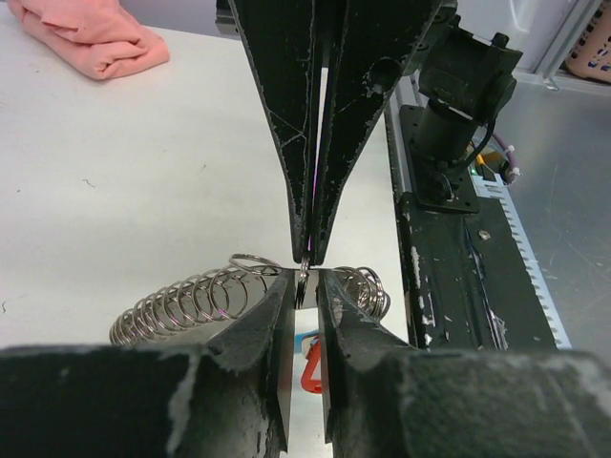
The camera sees the point at 568,80 at a depth of 669 mm.
The point at 350,307 appears at a camera distance of 101 mm.
Depth-wise, of the point at 102,259 and the point at 221,173, the nearer is the point at 102,259.
The distance from the camera to the point at 296,329 comes out to 289 mm.
In camera coordinates, the point at 32,236 has a depth of 313 mm.
The segment joining the point at 102,259 and the point at 32,236 has a length of 66 mm.
